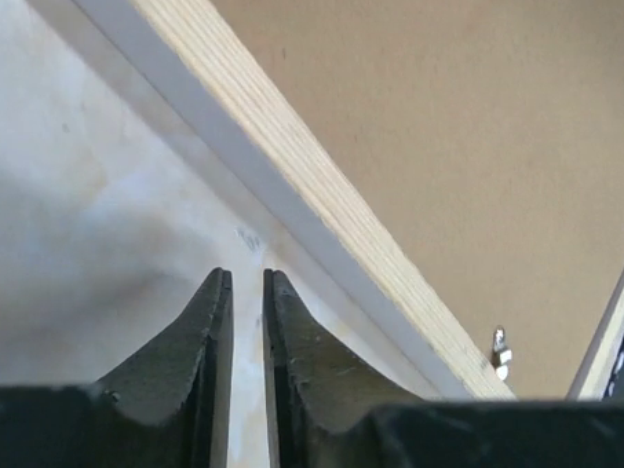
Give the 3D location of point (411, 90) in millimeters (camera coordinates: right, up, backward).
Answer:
(31, 46, -191)

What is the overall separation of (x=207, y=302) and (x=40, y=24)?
6.9 cm

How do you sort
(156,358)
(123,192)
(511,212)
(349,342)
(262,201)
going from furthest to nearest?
(511,212), (349,342), (262,201), (123,192), (156,358)

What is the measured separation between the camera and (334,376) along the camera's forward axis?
0.085 metres

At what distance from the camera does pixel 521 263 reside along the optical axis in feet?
0.839

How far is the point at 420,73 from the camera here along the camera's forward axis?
0.193m

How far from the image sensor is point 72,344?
0.450 ft

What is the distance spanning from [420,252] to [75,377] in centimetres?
12.0

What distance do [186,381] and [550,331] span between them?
242mm

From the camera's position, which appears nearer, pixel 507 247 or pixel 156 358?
pixel 156 358

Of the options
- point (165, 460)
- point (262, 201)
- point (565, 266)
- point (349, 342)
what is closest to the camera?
point (165, 460)

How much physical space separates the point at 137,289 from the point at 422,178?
102 millimetres

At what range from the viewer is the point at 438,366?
221 millimetres

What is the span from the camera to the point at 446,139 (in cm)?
20.8

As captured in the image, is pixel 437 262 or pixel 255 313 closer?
pixel 255 313

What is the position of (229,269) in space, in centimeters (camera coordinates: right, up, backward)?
(-2.4, -1.0, -16.7)

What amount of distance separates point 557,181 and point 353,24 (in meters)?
0.139

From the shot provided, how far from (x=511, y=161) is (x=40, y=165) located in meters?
0.177

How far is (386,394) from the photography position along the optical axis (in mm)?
79

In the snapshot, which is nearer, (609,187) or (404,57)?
(404,57)

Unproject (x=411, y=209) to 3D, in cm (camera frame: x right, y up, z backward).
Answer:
(3.2, 0.8, -20.1)

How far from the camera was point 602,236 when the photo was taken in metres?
0.306

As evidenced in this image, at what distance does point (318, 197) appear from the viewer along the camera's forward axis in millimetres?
160
